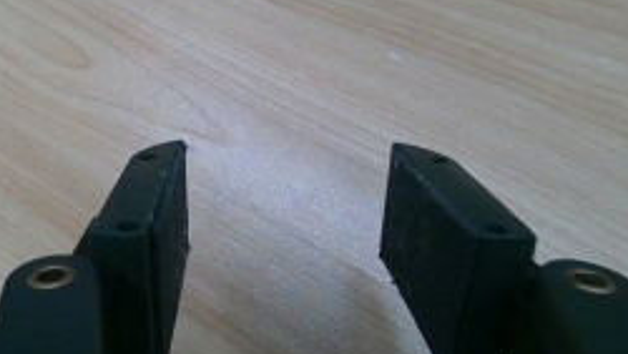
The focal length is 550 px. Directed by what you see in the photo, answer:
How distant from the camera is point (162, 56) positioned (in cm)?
15.2

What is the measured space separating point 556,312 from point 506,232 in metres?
0.012

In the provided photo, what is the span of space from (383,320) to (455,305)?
0.041 metres

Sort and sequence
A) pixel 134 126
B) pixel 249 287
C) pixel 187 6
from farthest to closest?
pixel 187 6, pixel 134 126, pixel 249 287

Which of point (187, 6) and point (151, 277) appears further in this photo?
point (187, 6)

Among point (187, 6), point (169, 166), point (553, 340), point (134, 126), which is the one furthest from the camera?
point (187, 6)

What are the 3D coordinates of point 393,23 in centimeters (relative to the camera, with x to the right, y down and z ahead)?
(2.2, -4.4, 16.1)

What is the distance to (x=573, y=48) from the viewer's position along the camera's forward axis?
0.158m

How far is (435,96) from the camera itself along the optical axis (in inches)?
5.83

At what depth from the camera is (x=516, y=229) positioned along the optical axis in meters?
0.075

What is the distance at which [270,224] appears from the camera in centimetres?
12.7

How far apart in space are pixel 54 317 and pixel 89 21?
125mm

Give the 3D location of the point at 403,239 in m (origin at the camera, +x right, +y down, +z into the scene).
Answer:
(0.015, 0.011, 0.096)

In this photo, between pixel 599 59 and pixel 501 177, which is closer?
pixel 501 177

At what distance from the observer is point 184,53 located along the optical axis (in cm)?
15.3

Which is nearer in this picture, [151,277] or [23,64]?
[151,277]

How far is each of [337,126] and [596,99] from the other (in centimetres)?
6.7

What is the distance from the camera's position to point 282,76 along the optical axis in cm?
15.0

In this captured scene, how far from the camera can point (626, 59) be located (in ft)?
0.515

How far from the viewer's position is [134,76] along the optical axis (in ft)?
0.486

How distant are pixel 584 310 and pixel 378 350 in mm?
54

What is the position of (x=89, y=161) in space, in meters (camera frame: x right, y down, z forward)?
(-0.057, -0.004, 0.133)

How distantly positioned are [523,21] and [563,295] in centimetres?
11.5
